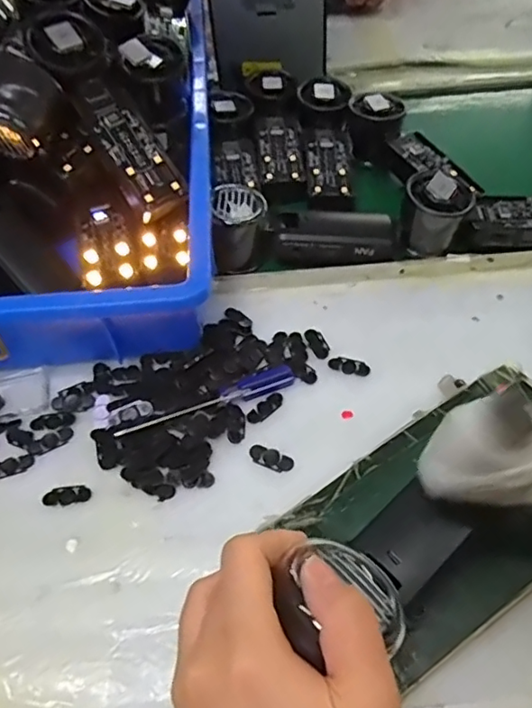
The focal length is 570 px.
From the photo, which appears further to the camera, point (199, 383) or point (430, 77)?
point (430, 77)

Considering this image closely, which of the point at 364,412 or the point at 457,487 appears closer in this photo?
the point at 457,487

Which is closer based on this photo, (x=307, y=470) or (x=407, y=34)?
(x=307, y=470)

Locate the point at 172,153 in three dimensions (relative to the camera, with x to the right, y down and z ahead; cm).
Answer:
(-8.2, -17.6, 51.6)

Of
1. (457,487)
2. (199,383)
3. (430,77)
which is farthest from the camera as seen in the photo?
(430,77)

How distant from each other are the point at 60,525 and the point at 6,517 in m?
0.036

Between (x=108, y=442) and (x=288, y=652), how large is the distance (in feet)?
0.723

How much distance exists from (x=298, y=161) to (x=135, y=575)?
1.335 ft

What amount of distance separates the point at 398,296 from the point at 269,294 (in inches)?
4.09

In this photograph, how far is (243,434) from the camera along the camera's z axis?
14.70 inches

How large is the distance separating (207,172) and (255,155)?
125mm

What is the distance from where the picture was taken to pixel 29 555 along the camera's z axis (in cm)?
33.4

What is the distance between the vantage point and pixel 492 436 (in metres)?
0.234

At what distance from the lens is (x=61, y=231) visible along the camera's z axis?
480mm

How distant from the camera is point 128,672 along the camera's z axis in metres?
0.285

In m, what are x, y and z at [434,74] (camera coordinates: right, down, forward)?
(0.212, -0.352, 0.721)

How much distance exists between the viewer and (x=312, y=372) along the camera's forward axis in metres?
0.403

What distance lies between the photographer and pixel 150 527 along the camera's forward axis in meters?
0.340

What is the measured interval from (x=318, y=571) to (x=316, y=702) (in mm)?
41

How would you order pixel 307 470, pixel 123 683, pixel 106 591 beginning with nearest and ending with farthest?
pixel 123 683
pixel 106 591
pixel 307 470

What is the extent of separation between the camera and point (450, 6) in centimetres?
84.2

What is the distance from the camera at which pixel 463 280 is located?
45.3cm

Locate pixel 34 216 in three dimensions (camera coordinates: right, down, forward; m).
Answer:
(-0.185, -0.109, 0.473)
